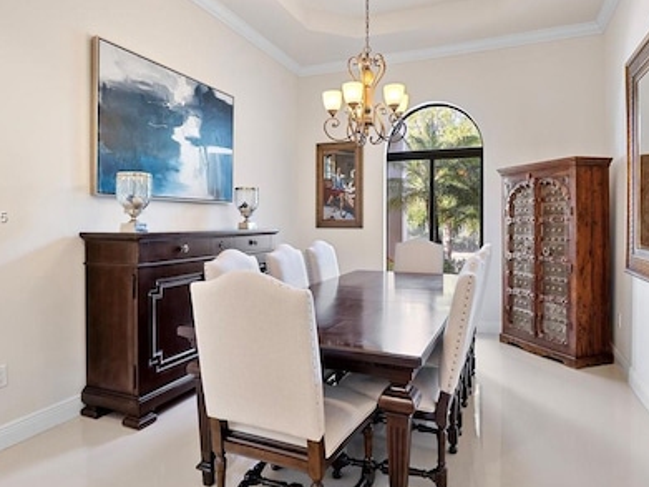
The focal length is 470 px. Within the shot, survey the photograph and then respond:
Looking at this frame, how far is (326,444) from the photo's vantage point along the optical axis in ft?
5.40

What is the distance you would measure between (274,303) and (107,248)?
1725mm

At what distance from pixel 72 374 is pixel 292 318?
78.9 inches

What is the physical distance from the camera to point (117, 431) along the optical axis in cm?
269

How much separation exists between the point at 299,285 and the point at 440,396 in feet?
4.38

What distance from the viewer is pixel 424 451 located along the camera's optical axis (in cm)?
246

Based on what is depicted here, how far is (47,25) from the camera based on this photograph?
2.60m

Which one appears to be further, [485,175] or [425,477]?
[485,175]

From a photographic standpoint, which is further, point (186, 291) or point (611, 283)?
point (611, 283)

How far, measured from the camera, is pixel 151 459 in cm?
237

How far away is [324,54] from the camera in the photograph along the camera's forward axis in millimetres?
5146

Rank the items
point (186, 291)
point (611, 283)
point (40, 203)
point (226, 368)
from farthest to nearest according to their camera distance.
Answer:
point (611, 283) → point (186, 291) → point (40, 203) → point (226, 368)

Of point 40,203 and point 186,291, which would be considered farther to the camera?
point 186,291

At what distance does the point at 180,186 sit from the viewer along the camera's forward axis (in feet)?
11.9

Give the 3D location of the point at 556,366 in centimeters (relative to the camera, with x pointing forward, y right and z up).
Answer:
(385, 187, -98)

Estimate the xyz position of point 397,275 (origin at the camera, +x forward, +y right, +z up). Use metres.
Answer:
(3.70, 0.57, -0.24)

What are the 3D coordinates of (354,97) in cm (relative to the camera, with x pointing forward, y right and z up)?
(281, 18, 89)

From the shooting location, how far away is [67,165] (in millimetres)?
2764

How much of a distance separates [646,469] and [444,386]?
1161mm

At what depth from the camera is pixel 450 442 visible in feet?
8.05

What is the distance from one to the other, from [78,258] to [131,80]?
4.03 ft

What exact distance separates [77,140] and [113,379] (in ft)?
4.73

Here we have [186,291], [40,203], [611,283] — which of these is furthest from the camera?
[611,283]
